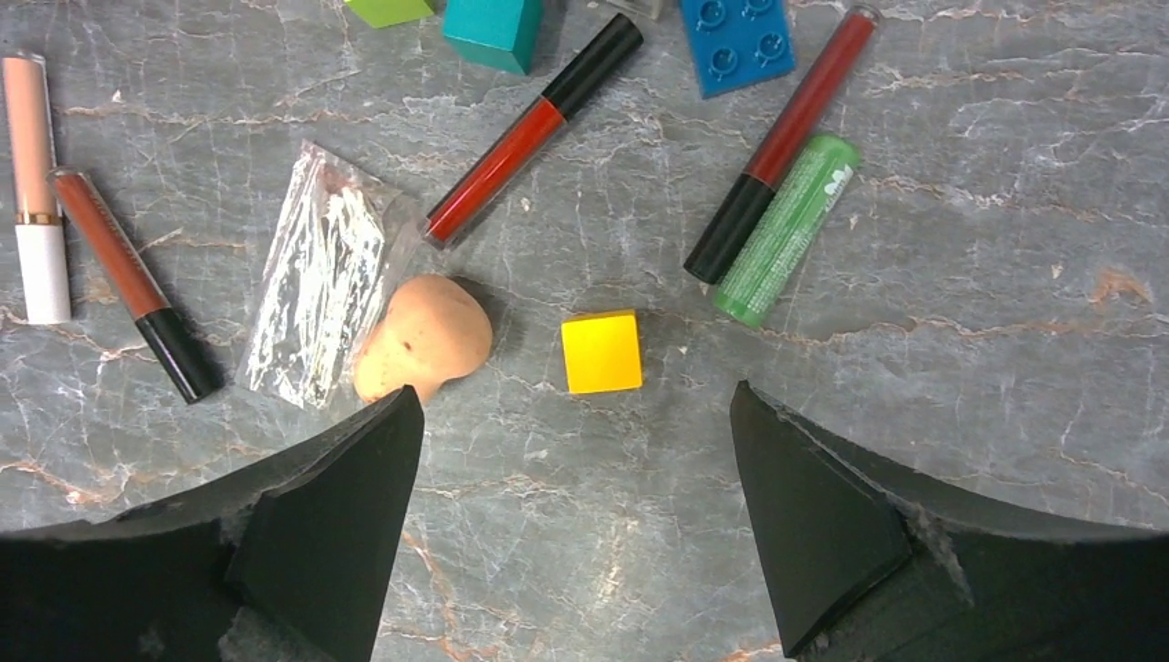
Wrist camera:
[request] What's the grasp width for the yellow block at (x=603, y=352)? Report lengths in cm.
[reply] 2.5 cm
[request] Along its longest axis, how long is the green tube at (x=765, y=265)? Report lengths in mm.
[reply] 67 mm
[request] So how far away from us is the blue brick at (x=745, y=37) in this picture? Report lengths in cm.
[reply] 20.0 cm
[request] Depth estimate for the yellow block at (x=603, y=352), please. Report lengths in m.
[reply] 0.201 m
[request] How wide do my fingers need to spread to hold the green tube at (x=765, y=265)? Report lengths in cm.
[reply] 1.8 cm
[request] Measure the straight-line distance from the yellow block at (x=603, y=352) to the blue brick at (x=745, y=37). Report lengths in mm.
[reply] 116 mm
